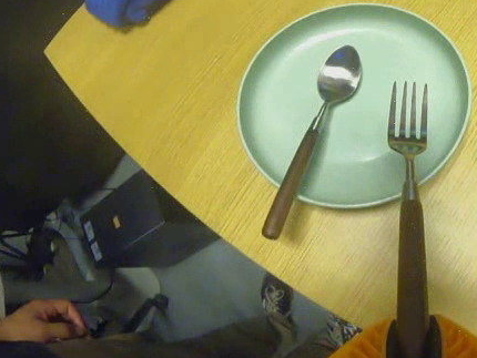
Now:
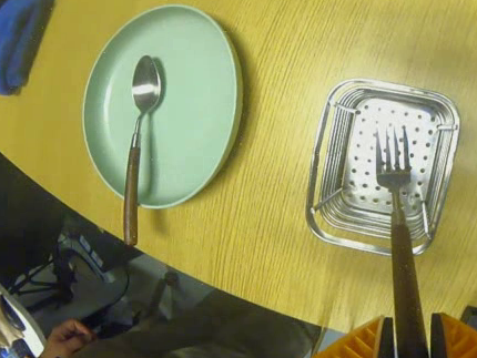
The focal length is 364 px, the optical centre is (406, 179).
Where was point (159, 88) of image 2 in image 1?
[356, 82]
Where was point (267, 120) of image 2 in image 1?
[469, 152]
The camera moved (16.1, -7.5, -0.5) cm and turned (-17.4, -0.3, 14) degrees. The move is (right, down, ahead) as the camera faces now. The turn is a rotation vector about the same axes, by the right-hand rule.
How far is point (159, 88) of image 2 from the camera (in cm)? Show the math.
In image 1: (356, 82)
Lens distortion: too large to triangulate
Depth ≈ 28.2 cm
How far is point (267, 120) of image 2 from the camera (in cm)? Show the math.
In image 1: (469, 152)
Lens distortion: too large to triangulate
Depth ≈ 30.2 cm
